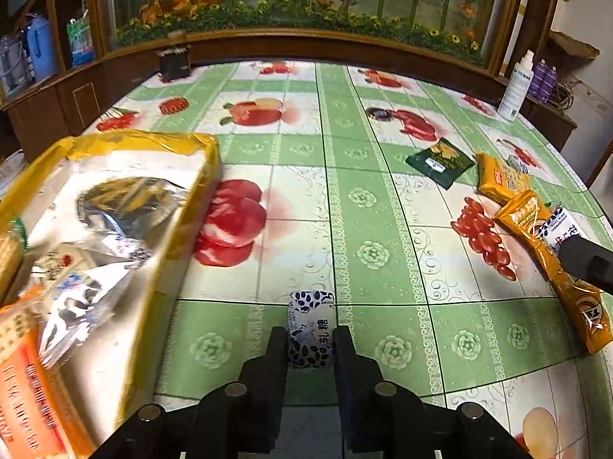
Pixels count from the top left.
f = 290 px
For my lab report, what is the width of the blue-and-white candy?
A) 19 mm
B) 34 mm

A)

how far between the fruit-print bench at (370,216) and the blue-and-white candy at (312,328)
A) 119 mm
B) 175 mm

A)

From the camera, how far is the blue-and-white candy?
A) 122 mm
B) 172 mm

A)

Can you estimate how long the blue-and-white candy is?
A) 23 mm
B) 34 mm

B)

